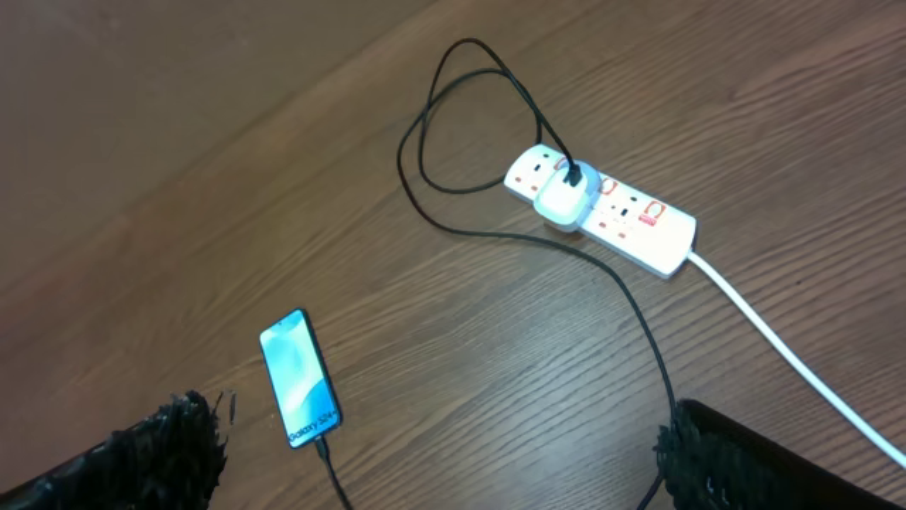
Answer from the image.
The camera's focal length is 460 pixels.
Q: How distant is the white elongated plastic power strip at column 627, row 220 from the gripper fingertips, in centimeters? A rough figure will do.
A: It's 42 cm.
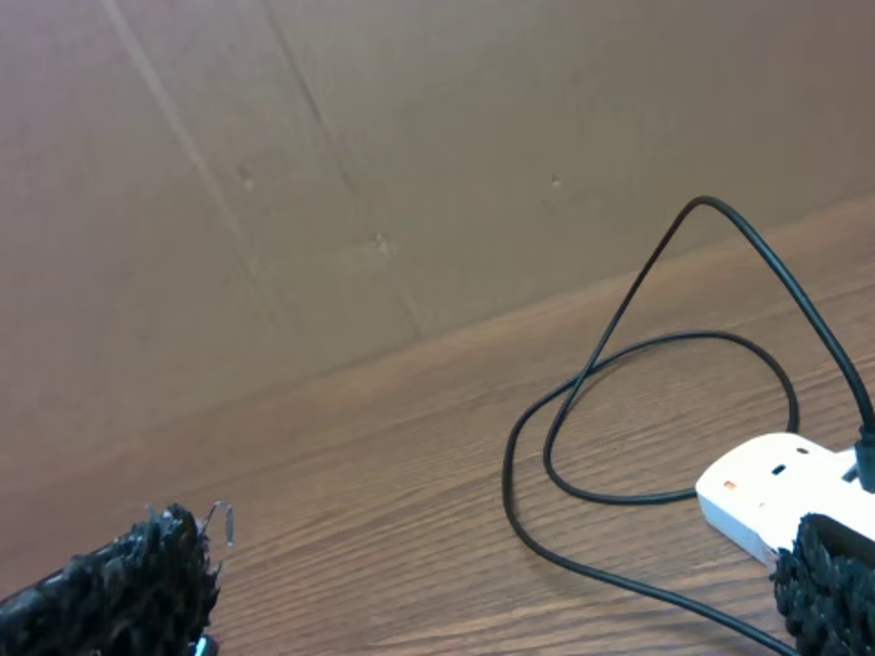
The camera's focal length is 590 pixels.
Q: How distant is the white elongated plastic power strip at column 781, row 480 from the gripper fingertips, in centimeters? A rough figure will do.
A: It's 24 cm.
